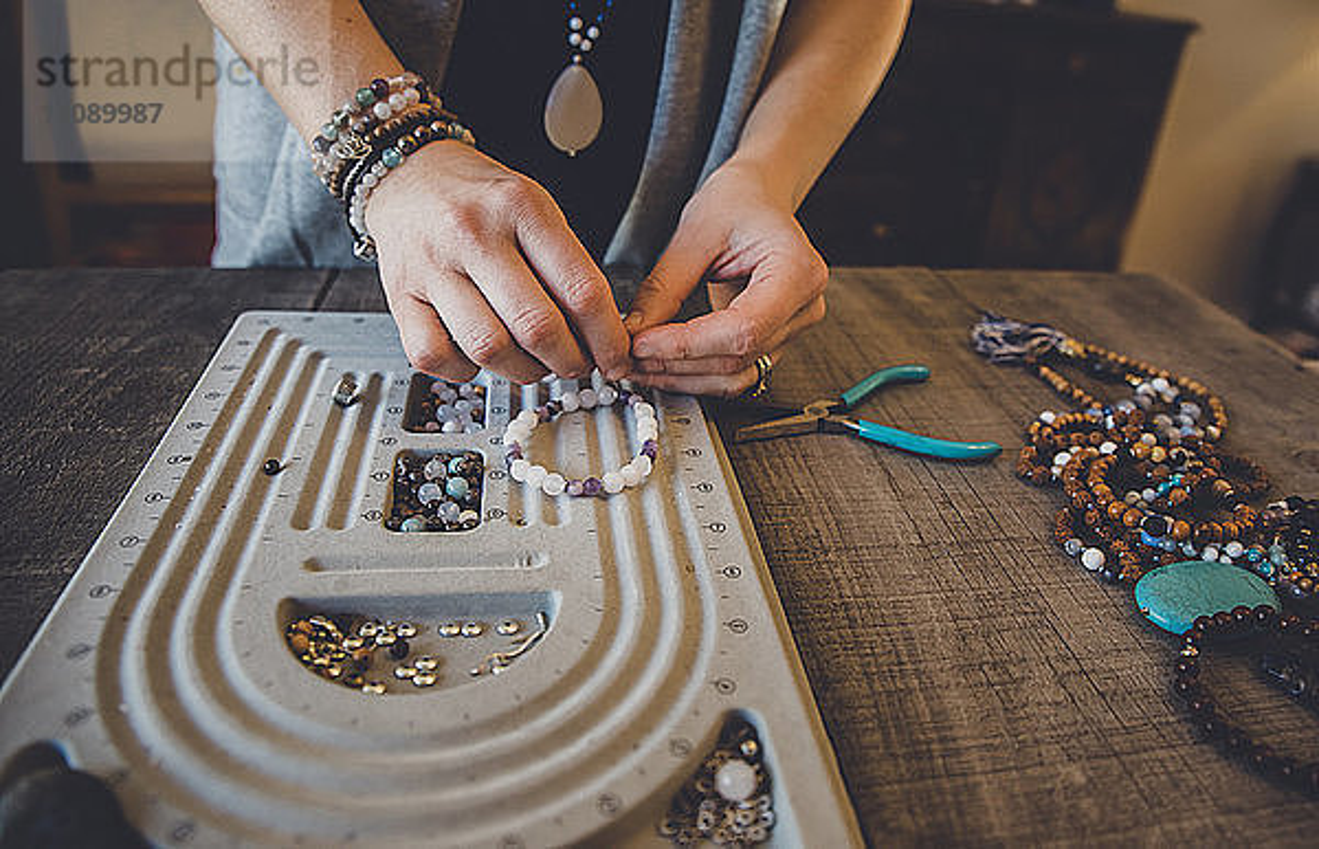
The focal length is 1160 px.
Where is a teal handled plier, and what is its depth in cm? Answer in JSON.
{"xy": [858, 425], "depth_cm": 55.1}
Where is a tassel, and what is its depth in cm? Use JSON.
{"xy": [1012, 339], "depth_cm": 64.6}
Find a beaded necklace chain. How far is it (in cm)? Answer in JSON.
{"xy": [570, 405], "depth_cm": 54.0}
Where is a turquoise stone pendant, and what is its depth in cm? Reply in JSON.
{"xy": [1199, 592], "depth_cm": 45.6}
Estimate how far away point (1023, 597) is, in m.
0.461
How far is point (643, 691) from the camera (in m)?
0.392
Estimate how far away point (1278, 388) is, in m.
0.626
